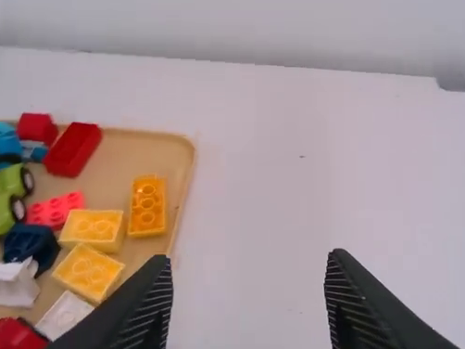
What is the forward (approach-axis) distance from the jaw tips to the black wheel @ column 27, row 177, in cm?

roughly 23.9 cm

Is the tool tip left of the black wheel @ column 27, row 177?

no

what's the side-to-side gap from the fingers to the red block @ column 71, row 150
Report lengths in cm.

18.7 cm left

From the camera, how far is the red block @ column 71, row 150, in cm?

roughly 38.1 cm

